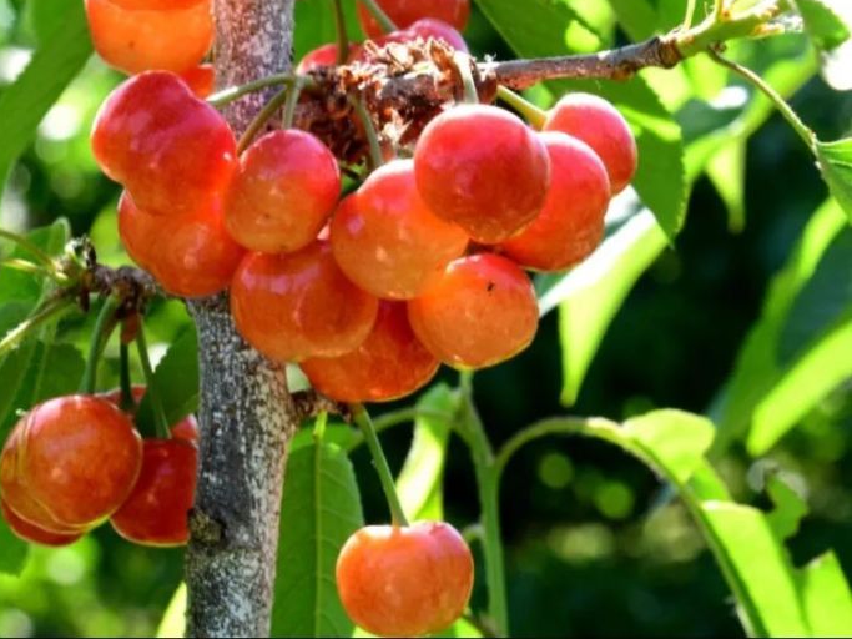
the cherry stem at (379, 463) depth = 440 millimeters
